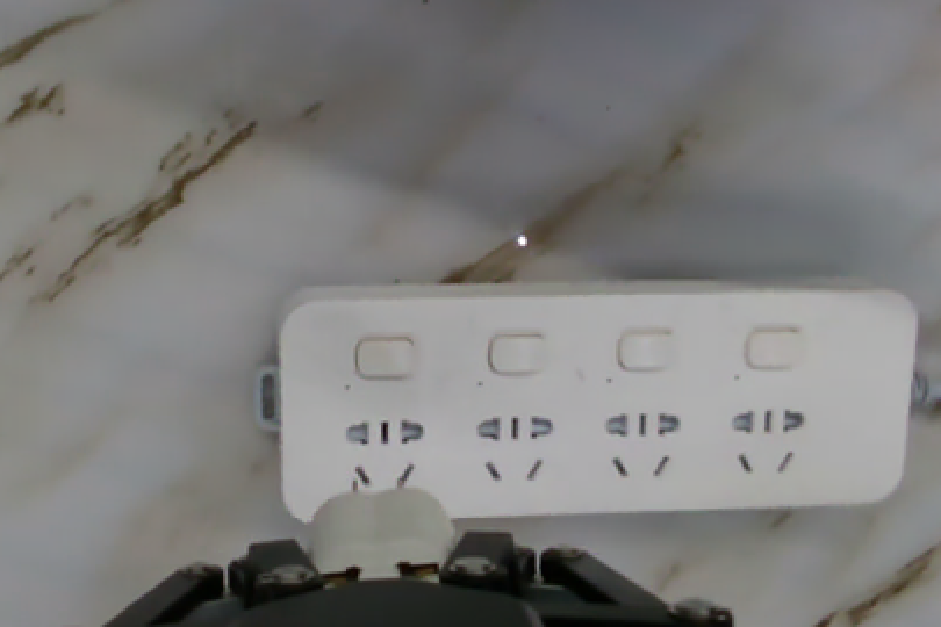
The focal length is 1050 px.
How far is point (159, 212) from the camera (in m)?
0.338
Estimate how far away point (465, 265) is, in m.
0.353
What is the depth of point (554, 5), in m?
0.341
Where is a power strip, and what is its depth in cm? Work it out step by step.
Position in the image: (644, 395)
Edge pixels: (284, 404), (909, 393)
Apparent size = √((909 − 284)² + (404 − 393)²) = 625 px
Actual size ≈ 20.5 cm
Depth = focal length × actual size / apparent size = 1050 × 20.5 / 625 = 34.4 cm
